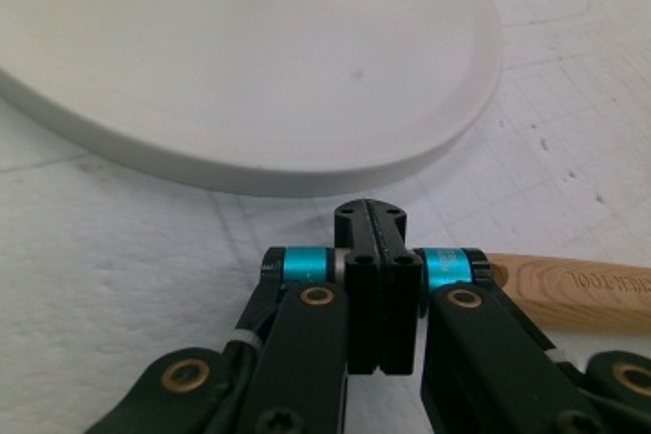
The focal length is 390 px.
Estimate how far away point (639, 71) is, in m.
0.222
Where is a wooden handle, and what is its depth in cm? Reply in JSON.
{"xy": [583, 295], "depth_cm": 10.2}
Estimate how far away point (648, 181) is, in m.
0.176
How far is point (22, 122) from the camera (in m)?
0.102
